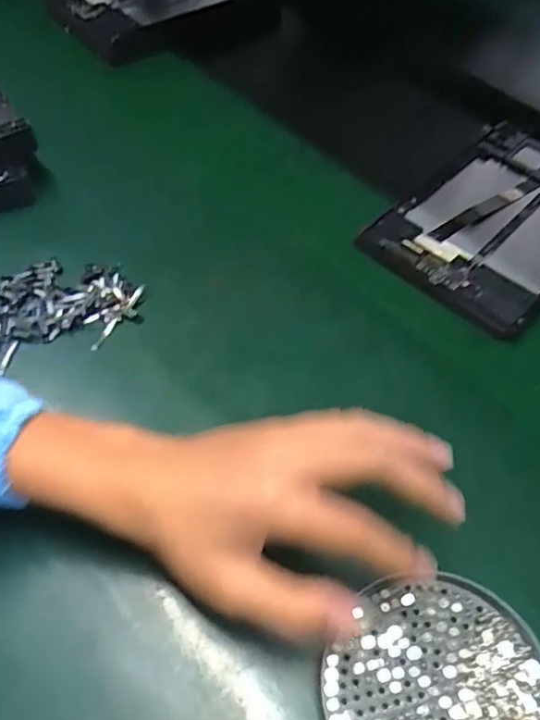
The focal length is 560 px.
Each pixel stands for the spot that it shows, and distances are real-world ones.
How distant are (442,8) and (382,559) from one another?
1148 millimetres

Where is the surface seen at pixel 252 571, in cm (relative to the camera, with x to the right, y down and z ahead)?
(-0.8, 9.5, 24.0)

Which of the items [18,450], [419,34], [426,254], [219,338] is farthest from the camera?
[419,34]

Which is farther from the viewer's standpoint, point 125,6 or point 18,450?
point 125,6

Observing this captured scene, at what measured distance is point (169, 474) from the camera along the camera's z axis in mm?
271

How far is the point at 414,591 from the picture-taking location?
0.951 feet

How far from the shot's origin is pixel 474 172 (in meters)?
0.549

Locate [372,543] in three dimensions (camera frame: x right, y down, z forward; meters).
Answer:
(0.047, 0.085, 0.246)

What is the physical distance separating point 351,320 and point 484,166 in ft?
0.830

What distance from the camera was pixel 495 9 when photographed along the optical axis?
1099mm

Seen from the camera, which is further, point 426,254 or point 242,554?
point 426,254

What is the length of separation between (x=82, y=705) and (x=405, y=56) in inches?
49.23

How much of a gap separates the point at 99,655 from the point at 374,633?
14.5cm

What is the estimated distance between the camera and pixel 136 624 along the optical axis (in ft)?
0.928

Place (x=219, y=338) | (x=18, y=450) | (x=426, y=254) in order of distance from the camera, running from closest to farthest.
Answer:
(x=18, y=450) < (x=219, y=338) < (x=426, y=254)

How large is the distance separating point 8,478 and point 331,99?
1.177 meters

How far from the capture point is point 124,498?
25.9 cm

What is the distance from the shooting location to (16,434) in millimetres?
276

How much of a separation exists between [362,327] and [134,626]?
0.847ft

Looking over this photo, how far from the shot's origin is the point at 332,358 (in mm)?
405

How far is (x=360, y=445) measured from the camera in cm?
25.6

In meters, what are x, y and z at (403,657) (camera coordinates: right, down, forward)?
(0.068, 0.152, 0.267)

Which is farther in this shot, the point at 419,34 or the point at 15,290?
the point at 419,34
